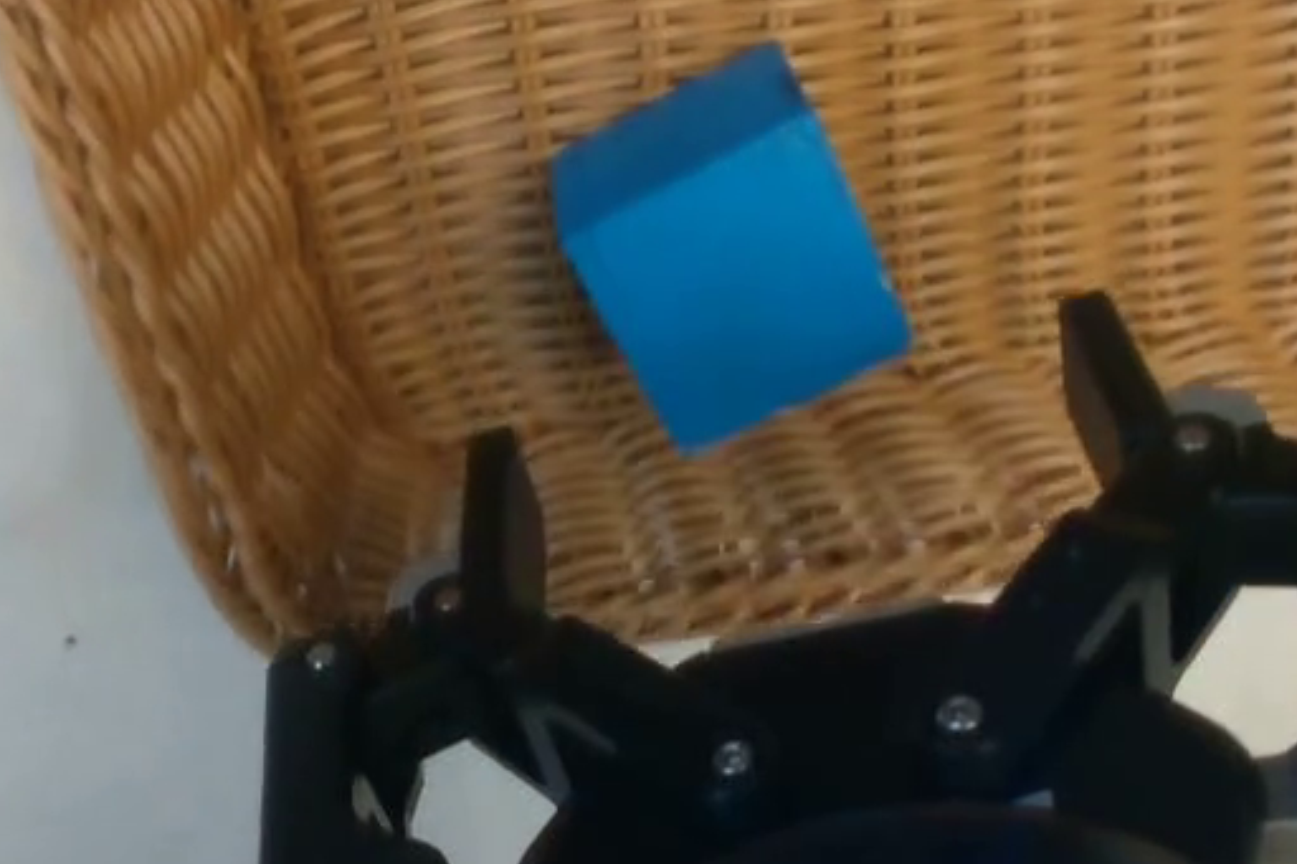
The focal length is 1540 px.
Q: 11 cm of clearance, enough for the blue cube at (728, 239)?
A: Yes.
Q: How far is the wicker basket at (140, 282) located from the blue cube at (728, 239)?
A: About 10.3 cm, straight-line.
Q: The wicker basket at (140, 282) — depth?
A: Its depth is about 27.2 cm.
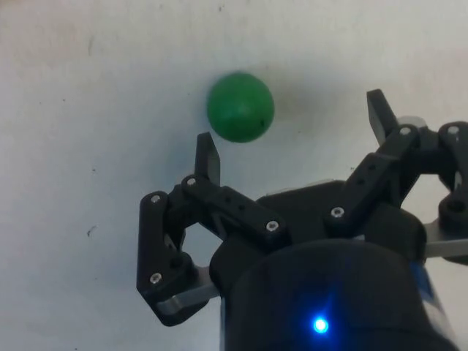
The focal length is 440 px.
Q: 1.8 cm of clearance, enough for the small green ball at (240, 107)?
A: No.
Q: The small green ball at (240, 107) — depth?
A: Its depth is about 26.1 cm.
